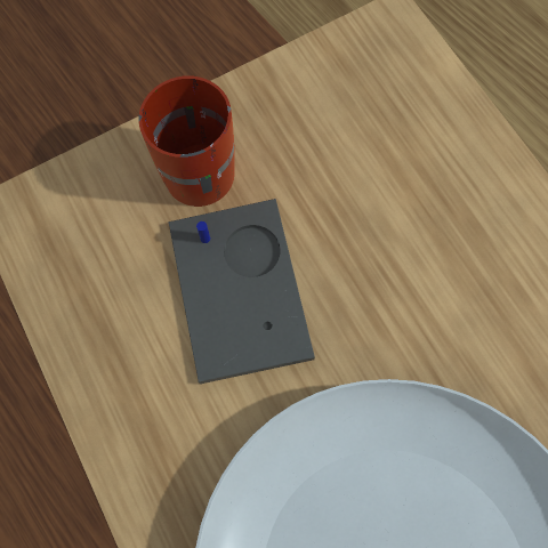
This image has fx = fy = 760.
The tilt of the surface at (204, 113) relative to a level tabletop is 87 degrees.
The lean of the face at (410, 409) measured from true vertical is 61 degrees.
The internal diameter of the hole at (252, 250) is 0.04 m.
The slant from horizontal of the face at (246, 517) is 22 degrees.
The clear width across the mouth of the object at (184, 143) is 0.06 m.
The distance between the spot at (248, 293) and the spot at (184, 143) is 0.14 m.
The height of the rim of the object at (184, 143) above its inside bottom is 0.09 m.
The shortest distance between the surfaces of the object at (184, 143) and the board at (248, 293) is 0.01 m.
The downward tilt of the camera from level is 70 degrees.
